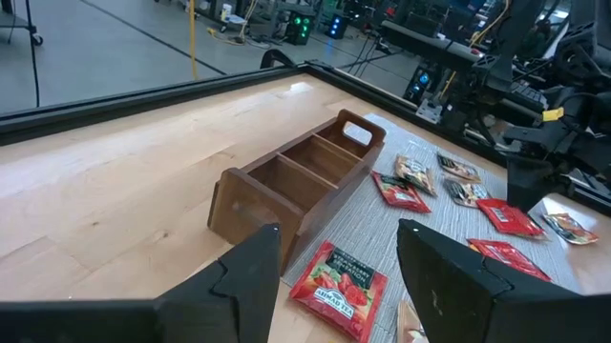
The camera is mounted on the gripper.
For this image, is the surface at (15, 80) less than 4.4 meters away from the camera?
yes

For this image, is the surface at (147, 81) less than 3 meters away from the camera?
yes

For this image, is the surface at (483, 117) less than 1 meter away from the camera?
yes

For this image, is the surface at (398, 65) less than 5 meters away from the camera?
yes

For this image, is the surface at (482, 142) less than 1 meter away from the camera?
yes

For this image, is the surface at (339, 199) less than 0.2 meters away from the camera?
no

